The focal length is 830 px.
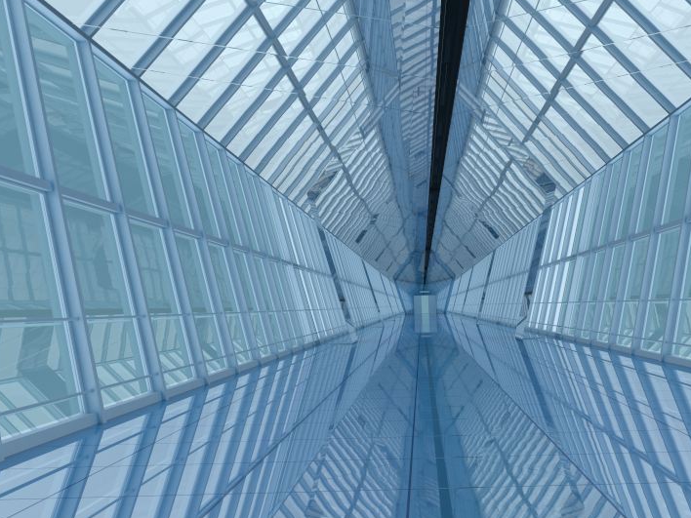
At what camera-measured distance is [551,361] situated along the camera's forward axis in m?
14.7

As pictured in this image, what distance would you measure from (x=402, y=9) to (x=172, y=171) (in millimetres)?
23715

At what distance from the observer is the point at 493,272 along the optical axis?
143 feet

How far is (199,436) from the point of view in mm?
7397

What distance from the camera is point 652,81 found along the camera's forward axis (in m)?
12.4

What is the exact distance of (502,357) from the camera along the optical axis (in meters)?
16.3

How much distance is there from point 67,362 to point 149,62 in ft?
63.5

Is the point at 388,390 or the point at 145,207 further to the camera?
the point at 145,207

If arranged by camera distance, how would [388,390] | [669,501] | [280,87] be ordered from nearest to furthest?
[669,501]
[388,390]
[280,87]

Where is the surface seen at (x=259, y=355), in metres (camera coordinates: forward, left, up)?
(16.46, 1.58, -1.69)

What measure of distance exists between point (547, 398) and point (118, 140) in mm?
25328

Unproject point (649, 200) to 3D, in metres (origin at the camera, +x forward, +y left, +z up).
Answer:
(31.02, -11.43, 2.10)

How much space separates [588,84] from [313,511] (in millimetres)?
8718

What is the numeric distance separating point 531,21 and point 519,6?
61 cm

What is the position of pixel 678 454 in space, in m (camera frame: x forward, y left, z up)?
(5.73, -2.16, -1.22)

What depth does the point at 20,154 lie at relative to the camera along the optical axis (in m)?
34.0

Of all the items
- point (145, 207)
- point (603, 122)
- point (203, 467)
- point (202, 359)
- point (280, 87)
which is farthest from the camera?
point (145, 207)

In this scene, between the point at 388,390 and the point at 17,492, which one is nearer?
the point at 17,492

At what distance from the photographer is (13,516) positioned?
4786mm

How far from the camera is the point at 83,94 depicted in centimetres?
3388

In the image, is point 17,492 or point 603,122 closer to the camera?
point 17,492

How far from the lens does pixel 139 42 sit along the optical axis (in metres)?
10.6

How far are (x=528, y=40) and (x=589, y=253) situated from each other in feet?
47.9
